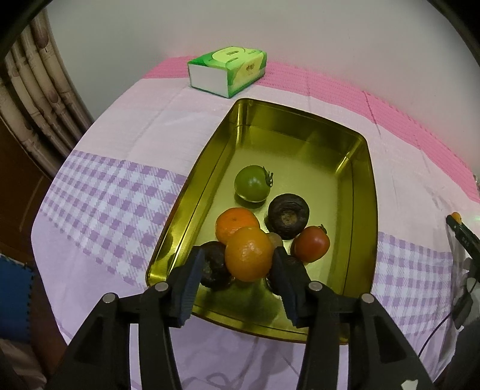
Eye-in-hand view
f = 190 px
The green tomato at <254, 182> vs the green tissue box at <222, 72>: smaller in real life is the green tomato.
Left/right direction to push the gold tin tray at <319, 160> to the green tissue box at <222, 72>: left.
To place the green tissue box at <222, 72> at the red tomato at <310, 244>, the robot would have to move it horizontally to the right in the image.
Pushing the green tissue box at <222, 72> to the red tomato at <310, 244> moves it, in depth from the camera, closer
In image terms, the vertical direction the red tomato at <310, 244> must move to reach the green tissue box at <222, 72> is up.
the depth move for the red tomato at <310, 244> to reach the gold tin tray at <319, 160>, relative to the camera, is farther
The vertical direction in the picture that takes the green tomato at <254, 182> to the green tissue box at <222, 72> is up.
